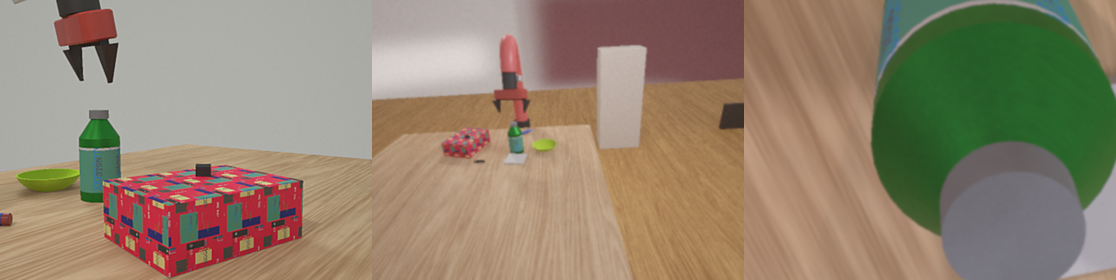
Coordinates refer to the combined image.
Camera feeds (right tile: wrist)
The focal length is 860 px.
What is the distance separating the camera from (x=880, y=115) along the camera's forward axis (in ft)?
0.685

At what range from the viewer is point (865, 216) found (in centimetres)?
33.7

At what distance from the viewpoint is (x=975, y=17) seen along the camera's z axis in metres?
0.205

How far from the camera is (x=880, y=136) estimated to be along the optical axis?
0.210 meters

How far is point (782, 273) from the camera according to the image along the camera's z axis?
0.349 metres

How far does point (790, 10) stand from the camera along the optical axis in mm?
298
